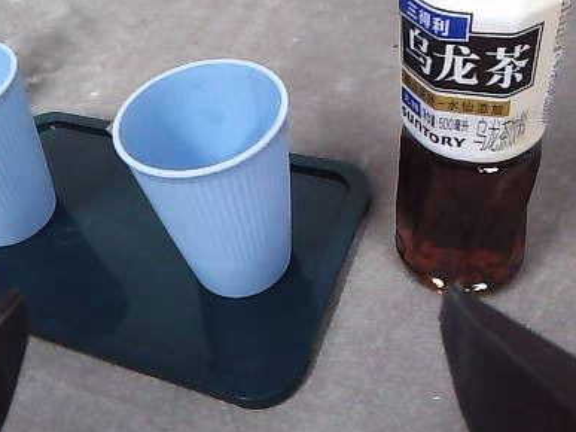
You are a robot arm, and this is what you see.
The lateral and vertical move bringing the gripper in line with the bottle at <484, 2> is 81 mm to the right and 38 mm up.
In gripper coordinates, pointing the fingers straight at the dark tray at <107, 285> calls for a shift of 71 mm to the left and 135 mm down.
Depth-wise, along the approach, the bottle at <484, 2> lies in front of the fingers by 118 mm.
